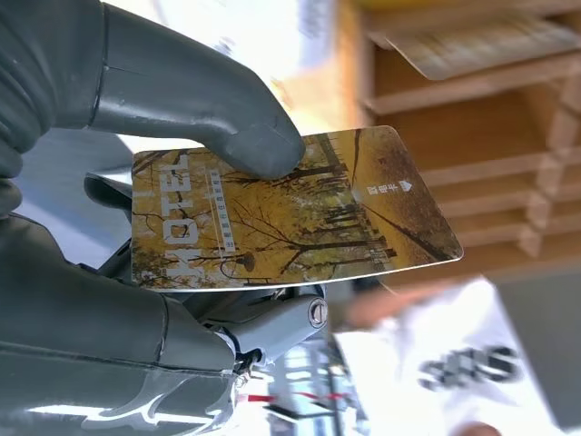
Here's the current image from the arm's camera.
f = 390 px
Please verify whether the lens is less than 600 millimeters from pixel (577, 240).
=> Yes.
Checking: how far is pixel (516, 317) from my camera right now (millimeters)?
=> 375 millimeters.
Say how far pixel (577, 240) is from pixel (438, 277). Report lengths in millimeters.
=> 92 millimeters.
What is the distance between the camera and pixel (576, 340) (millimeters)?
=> 354 millimeters.
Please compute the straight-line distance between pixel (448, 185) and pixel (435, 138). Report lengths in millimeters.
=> 30 millimeters.
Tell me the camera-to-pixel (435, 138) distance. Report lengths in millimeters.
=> 223 millimeters.
